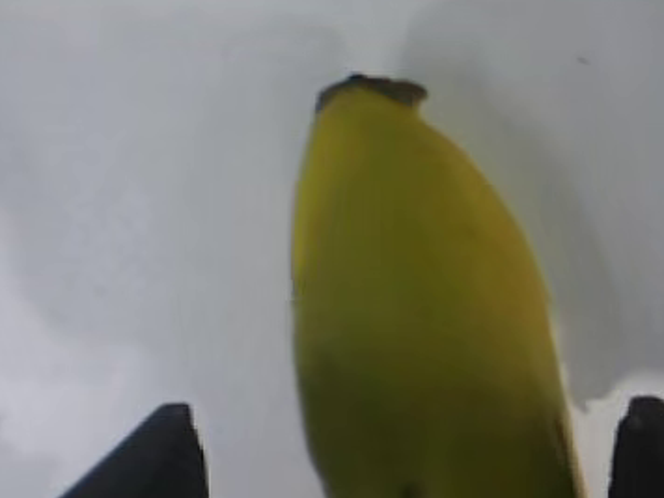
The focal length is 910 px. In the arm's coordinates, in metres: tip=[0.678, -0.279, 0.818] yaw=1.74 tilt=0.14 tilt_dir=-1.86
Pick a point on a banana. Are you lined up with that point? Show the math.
Banana: at (435, 457)
Going straight down, the gripper lands at: (401, 426)
Gap right in the image ~ 0.005 m
Gap up in the image ~ 0.005 m, after correcting for the viewing angle (in raw pixels, the point is below the landing spot)
Image right, in the arm's axes = (cos(yaw), sin(yaw)) = (cos(1.74), sin(1.74)) = (-0.168, 0.986)
Image up, in the arm's axes = (-sin(yaw), cos(yaw)) = (-0.986, -0.168)
Move = gap right * image right + gap up * image up = 0.005 * (-0.168, 0.986) + 0.005 * (-0.986, -0.168) = (-0.006, 0.004) m
Target = tip + move = (0.678, -0.279) + (-0.006, 0.004) = (0.672, -0.275) m
Length of the move = sqrt((-0.006)**2 + 0.004**2) = 0.007 m
Lined up (within 0.02 m)? 0.007 < 0.02, so yes
